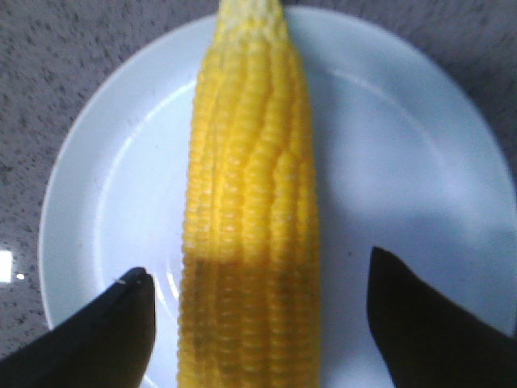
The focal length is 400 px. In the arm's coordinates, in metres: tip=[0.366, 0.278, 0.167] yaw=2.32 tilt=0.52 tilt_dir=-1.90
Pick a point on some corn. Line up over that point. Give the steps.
Corn: pixel (250, 298)
Going straight down, the gripper lands at: (266, 293)
Offset right in the picture ≈ -0.004 m
Offset up in the picture ≈ -0.001 m
Picture right, in the arm's axes = (cos(yaw), sin(yaw)) = (cos(2.32), sin(2.32)) = (-0.681, 0.732)
Picture up, in the arm's axes = (-sin(yaw), cos(yaw)) = (-0.732, -0.681)
Move = offset right × picture right + offset up × picture up = -0.004 × (-0.681, 0.732) + (-0.001) × (-0.732, -0.681) = (0.003, -0.002) m
New position = tip + move = (0.366, 0.278) + (0.003, -0.002) = (0.369, 0.276) m
Length of the move = √(0.003² + (-0.002)²) = 0.004 m
Lined up before the move (within 0.02 m)? 0.004 < 0.02, so yes
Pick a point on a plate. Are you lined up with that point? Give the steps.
Plate: pixel (415, 185)
Going straight down, the gripper lands at: (266, 293)
Offset right in the picture ≈ 0.048 m
Offset up in the picture ≈ 0.034 m
Picture right, in the arm's axes = (cos(yaw), sin(yaw)) = (cos(2.32), sin(2.32)) = (-0.681, 0.732)
Picture up, in the arm's axes = (-sin(yaw), cos(yaw)) = (-0.732, -0.681)
Move = offset right × picture right + offset up × picture up = 0.048 × (-0.681, 0.732) + 0.034 × (-0.732, -0.681) = (-0.058, 0.012) m
New position = tip + move = (0.366, 0.278) + (-0.058, 0.012) = (0.308, 0.290) m
Length of the move = √((-0.058)² + 0.012²) = 0.059 m
Lined up (within 0.02 m)? 0.059 ≥ 0.02, so no
